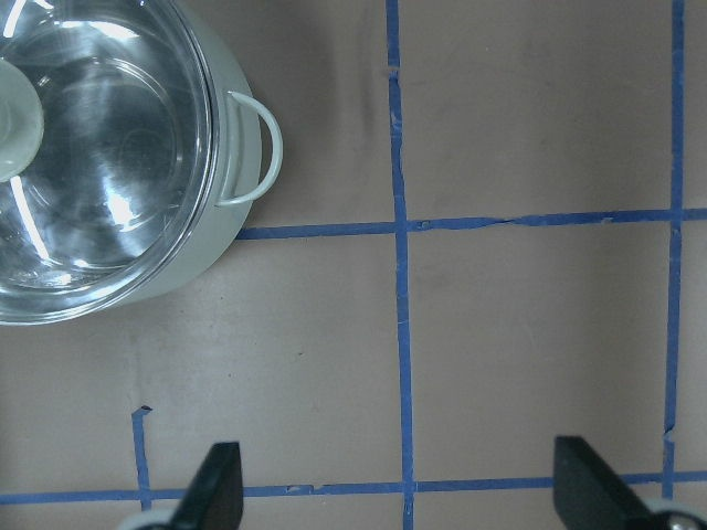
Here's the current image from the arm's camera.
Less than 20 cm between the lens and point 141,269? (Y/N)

N.

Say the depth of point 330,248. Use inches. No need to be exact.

18 in.

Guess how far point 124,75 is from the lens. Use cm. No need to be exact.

39 cm.

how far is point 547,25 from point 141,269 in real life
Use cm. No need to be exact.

37 cm.

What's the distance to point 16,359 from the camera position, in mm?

464 mm.

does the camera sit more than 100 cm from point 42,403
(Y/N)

N.

